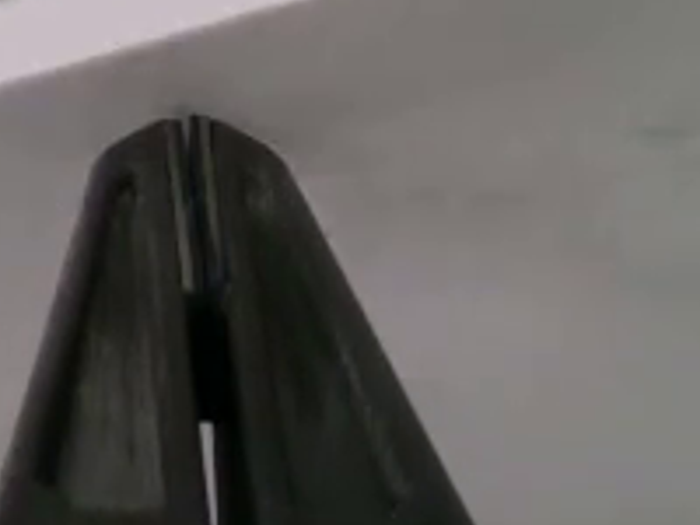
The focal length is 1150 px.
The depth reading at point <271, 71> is 0.116 m.
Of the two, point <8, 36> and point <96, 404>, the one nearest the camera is point <96, 404>.
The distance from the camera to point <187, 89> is 0.115 m.
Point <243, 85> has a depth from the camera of 0.117 m.
